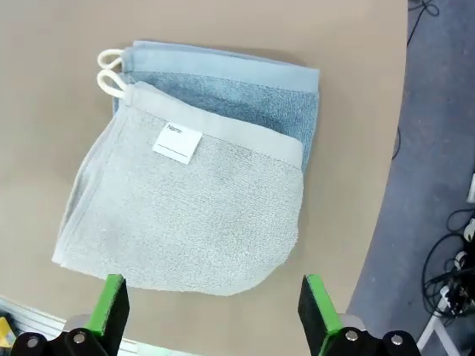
> I need the width of the small white tag. Report lengths in centimeters. Roughly is fine. Don't use digits.
three centimetres
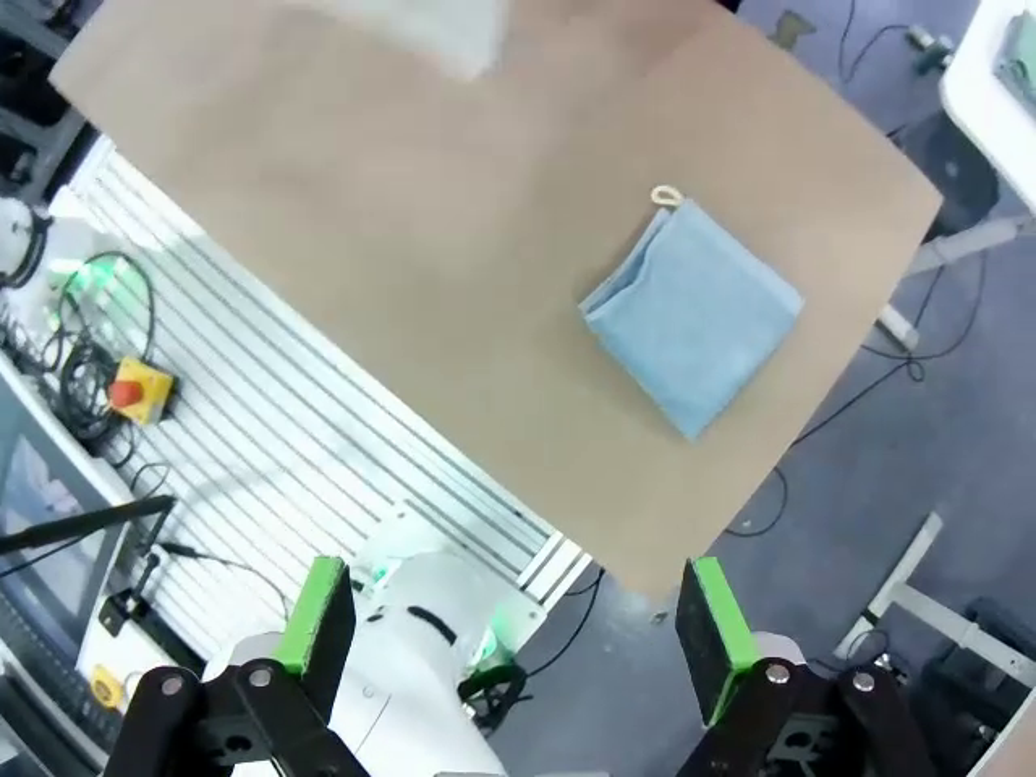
> I need the width of the blue-grey towel. Report lengths in centimeters. Roughly is fine. Don't use digits.
seventeen centimetres
